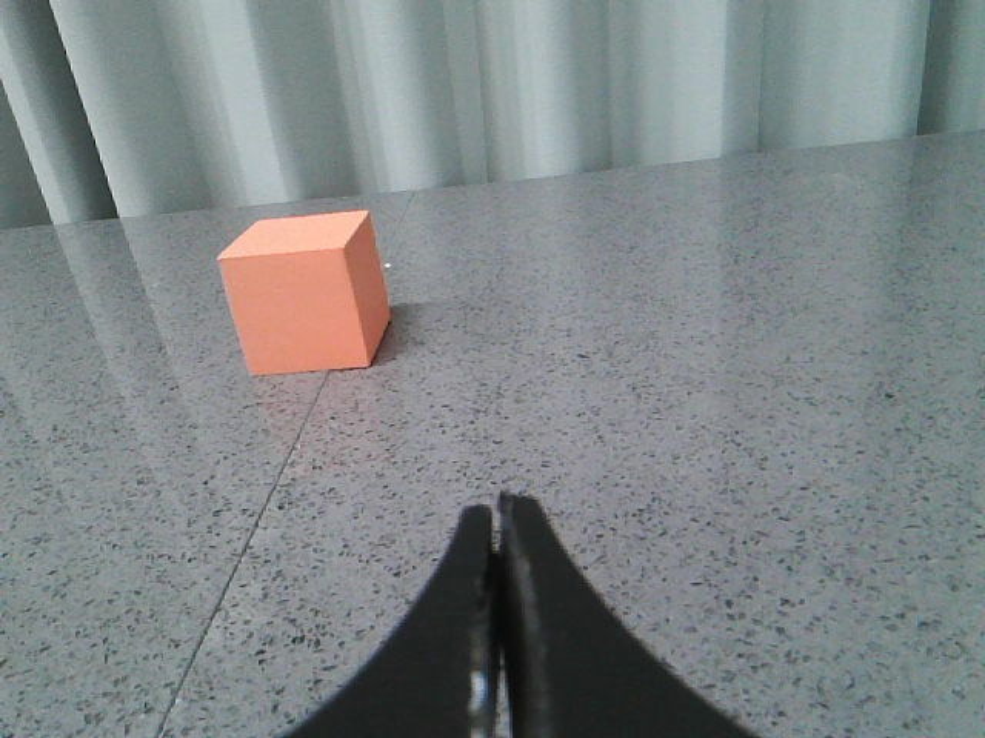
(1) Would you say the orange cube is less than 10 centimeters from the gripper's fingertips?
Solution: nope
